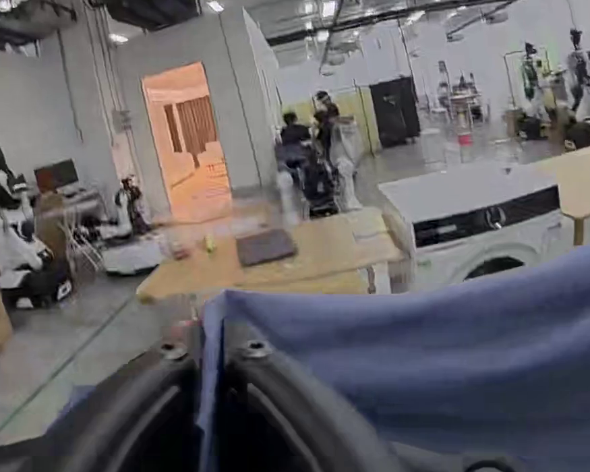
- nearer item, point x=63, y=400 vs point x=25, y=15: point x=63, y=400
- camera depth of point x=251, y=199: 18.6 feet
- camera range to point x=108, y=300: 10.0 feet
